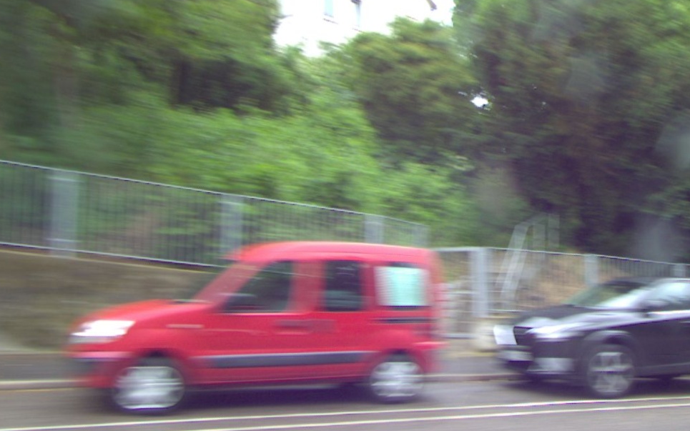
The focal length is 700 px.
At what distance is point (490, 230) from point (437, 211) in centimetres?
170

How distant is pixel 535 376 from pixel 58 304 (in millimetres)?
6770

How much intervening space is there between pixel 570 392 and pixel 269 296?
382 cm

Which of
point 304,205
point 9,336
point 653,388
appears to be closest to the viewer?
point 653,388

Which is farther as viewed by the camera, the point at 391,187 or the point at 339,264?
the point at 391,187

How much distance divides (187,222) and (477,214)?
835cm

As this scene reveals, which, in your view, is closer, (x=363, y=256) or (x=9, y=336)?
(x=363, y=256)

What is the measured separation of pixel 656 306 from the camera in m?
8.96

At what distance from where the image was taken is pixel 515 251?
47.1 feet

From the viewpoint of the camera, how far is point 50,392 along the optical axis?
7832 millimetres

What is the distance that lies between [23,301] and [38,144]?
8.54ft

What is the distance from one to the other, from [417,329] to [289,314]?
1.52m

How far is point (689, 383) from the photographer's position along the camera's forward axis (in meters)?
9.40

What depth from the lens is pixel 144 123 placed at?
14876 mm

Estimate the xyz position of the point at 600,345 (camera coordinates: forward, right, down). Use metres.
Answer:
(8.64, 3.29, 1.60)

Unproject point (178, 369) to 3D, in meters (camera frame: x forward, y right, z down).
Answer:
(7.33, -1.66, 1.50)

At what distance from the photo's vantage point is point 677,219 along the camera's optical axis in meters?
14.9

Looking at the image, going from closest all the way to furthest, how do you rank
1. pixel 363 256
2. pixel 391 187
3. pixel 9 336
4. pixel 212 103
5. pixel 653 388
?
pixel 363 256 < pixel 653 388 < pixel 9 336 < pixel 391 187 < pixel 212 103

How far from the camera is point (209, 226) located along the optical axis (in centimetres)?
1197

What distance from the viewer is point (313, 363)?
7.62 meters

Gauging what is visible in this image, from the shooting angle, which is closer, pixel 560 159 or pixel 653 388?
pixel 653 388

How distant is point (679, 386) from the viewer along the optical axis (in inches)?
353

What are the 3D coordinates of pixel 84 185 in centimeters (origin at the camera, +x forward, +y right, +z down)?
(1225, -419, -44)
